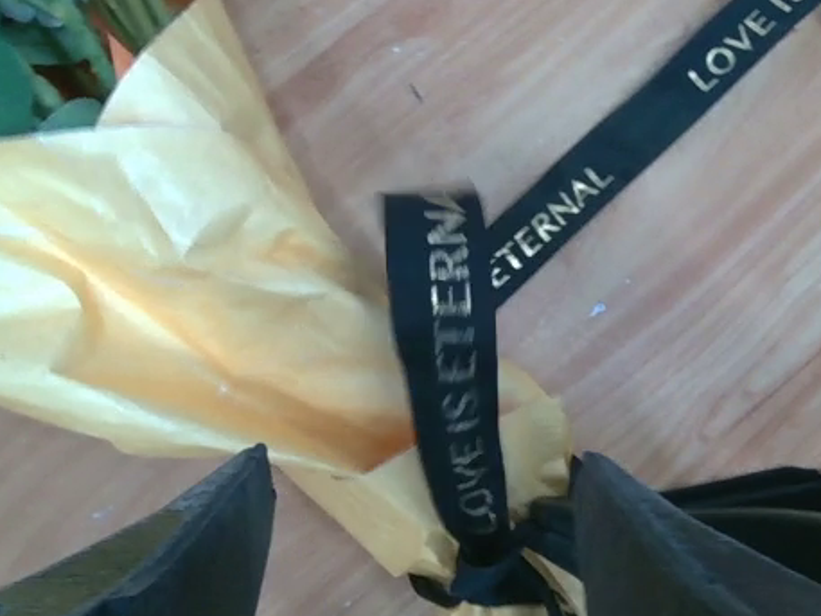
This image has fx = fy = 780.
Vertical direction of the paper located at 106,275 from the black printed strap located at 642,128 in the frame: down
For the paper located at 106,275 to get to the black printed strap located at 642,128, it must be dragged across the image to the right.
the black printed strap located at 642,128 is the destination; in depth from the camera, the paper located at 106,275 goes farther
